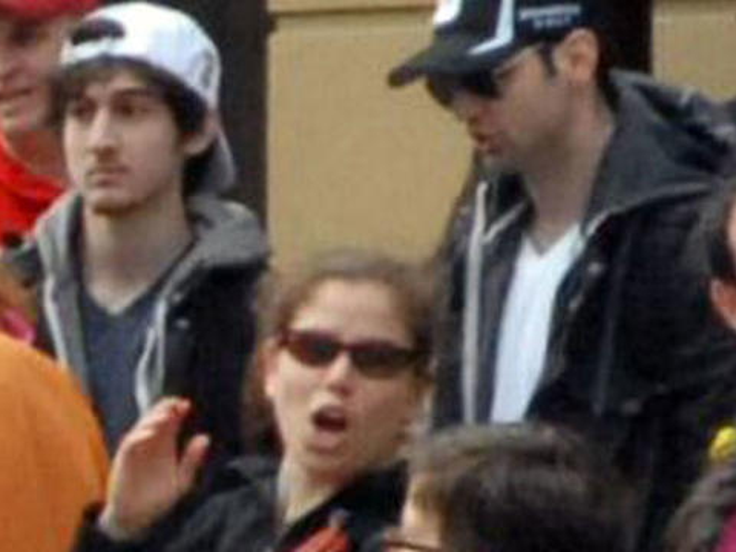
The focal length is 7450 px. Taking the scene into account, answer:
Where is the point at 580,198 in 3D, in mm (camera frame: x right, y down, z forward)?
(316, -115, 11086)

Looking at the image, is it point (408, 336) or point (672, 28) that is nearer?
point (408, 336)

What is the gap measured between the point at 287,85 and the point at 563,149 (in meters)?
6.42

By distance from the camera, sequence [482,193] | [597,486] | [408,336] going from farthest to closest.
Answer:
[482,193] → [408,336] → [597,486]

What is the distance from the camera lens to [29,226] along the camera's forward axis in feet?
44.7

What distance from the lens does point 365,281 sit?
388 inches

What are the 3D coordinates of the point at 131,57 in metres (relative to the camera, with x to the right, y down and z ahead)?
(-0.39, -0.36, 12.30)

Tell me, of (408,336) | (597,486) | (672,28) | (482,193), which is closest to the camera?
(597,486)

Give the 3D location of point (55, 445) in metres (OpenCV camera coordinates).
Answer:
(-0.45, 0.24, 10.63)

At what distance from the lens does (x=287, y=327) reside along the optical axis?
9.87 meters

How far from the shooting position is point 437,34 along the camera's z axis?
11.6 meters

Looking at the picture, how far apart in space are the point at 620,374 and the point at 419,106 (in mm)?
6316

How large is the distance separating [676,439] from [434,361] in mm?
841

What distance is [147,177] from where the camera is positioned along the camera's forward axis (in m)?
12.2

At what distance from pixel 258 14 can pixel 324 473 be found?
936cm

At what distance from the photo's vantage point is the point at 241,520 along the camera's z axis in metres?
9.73

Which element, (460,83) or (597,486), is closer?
(597,486)

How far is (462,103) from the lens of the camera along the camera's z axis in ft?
37.0

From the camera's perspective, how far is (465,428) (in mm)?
8235

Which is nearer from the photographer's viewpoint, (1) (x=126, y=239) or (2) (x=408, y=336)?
(2) (x=408, y=336)

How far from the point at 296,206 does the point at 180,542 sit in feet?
25.6

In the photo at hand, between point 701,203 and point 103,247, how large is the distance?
5.84ft

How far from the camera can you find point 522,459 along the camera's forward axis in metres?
8.07
